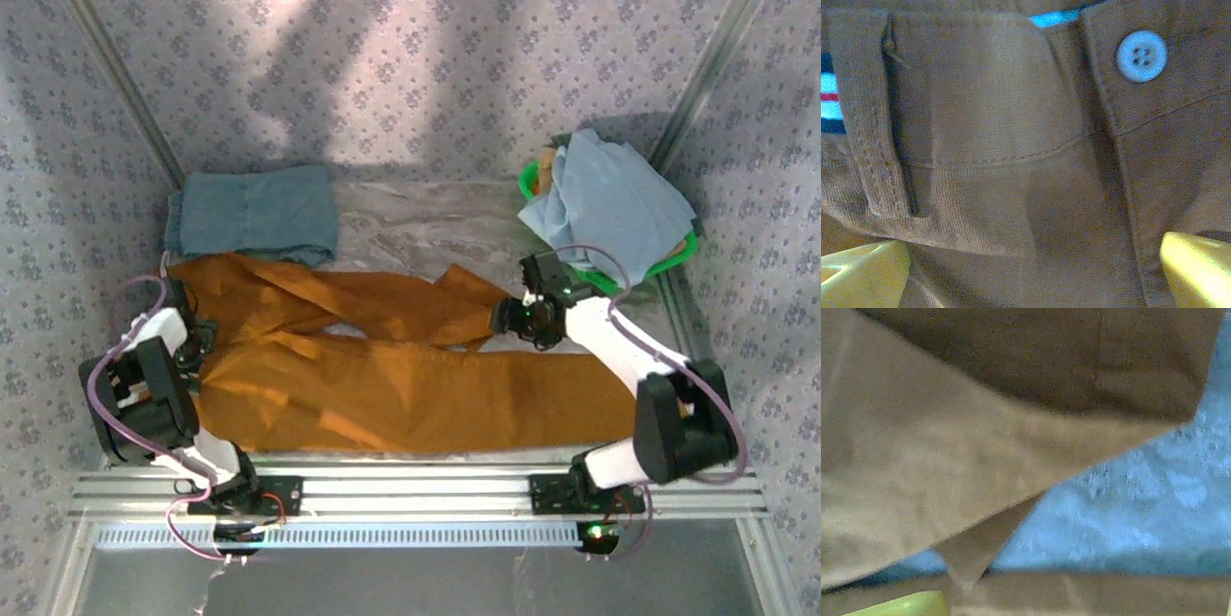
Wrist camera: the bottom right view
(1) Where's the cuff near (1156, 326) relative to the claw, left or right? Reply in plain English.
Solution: To bring the tool in line with the cuff near (1156, 326), nudge it right.
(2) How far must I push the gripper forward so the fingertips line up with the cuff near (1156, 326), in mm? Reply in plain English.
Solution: The cuff near (1156, 326) lies ahead of the gripper tips, along the gripper axis, by 65 mm.
